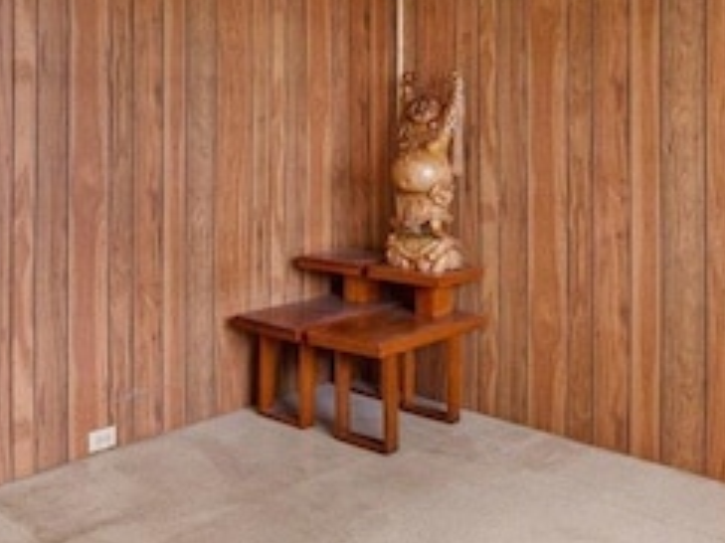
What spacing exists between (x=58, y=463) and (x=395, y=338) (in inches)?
49.9

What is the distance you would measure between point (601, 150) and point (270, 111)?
1.36m

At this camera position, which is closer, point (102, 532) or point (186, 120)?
point (102, 532)

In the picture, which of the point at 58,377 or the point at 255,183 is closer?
the point at 58,377

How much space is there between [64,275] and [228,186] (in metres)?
0.82

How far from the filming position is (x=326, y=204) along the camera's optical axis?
423 centimetres

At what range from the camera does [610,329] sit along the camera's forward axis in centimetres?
355

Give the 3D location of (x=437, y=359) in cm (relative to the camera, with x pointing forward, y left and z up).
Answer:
(406, -30, -35)

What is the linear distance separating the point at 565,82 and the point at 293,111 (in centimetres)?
117

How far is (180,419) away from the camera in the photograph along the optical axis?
3704 mm

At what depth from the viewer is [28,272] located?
3.11 m

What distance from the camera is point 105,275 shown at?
11.0ft

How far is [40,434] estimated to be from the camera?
3229 mm

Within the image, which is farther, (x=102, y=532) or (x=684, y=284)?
(x=684, y=284)

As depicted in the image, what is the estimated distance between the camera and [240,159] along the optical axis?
3.80 metres

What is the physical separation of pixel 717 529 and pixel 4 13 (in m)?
2.74

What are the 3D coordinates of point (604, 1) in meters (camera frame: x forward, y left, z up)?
(3.37, -0.87, 0.99)

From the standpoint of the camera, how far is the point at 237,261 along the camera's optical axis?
385 centimetres

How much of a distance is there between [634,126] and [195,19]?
1.69 metres

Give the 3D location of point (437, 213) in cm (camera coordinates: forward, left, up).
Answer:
(373, -28, 25)

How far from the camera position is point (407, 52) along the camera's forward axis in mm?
3977
